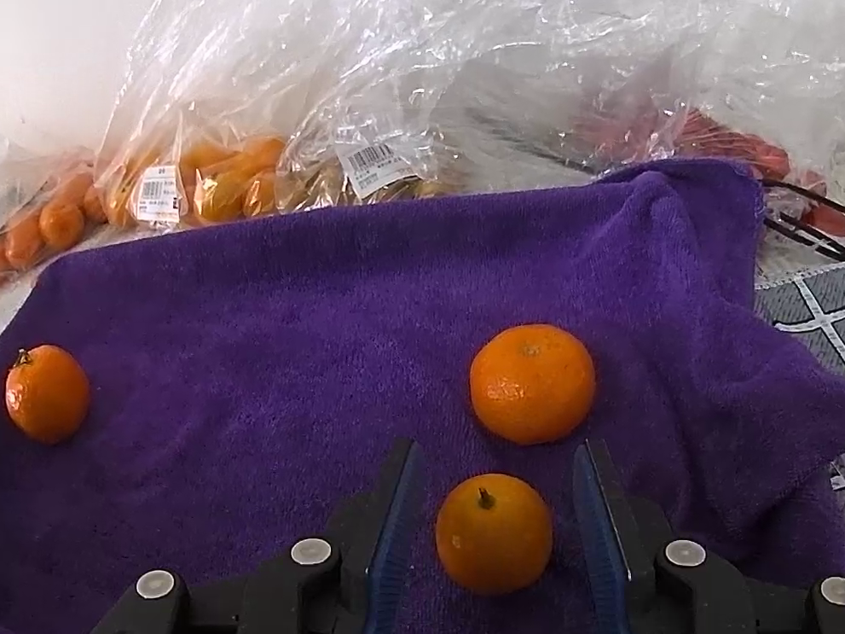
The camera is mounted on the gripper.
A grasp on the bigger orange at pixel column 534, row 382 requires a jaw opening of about 40 mm.
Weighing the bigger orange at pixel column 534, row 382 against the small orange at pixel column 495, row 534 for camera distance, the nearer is the small orange.
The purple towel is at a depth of 218 mm.
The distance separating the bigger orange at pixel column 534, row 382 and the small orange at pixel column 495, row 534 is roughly 52 mm.
